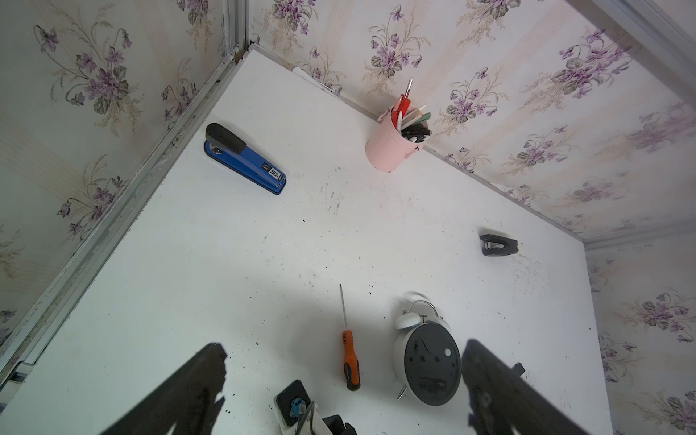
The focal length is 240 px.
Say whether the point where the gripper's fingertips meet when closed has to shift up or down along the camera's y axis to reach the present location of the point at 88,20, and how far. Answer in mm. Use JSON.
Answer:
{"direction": "up", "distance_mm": 248}

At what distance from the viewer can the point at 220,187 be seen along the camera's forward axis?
0.44 meters

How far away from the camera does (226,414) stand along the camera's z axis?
13.53 inches

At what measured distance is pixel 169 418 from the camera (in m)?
0.07

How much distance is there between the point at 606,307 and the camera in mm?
745

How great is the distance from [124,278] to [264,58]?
0.49m

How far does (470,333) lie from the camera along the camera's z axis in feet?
1.73

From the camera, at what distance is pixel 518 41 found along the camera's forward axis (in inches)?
17.75

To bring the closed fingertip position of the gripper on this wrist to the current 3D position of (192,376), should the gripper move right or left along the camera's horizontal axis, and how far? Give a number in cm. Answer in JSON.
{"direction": "left", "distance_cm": 4.8}

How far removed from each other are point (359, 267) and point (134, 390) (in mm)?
366

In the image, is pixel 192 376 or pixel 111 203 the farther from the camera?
pixel 111 203

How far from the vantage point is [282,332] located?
40.1 cm

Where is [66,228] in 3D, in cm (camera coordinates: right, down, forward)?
(-38.5, 1.8, 33.7)

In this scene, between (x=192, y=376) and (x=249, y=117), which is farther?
(x=249, y=117)

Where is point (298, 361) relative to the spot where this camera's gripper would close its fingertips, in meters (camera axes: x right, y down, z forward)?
(-0.075, 0.174, 0.300)

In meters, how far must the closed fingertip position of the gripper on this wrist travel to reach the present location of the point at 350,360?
0.36

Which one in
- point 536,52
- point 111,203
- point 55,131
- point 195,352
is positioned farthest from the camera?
point 536,52

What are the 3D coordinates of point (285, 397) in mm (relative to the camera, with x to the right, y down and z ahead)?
(-66, 193, 274)

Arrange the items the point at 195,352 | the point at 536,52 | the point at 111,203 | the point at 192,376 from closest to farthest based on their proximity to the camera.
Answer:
the point at 192,376 < the point at 195,352 < the point at 111,203 < the point at 536,52

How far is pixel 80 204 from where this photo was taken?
34.4cm

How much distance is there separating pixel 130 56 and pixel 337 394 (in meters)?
0.56

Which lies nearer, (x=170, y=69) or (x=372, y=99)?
(x=170, y=69)

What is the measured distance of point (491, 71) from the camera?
1.644ft

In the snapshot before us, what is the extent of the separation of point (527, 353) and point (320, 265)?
0.53 metres

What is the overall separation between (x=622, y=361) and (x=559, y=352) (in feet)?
0.82

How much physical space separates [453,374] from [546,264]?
485mm

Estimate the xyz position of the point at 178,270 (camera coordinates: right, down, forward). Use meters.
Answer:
(-0.255, 0.081, 0.377)
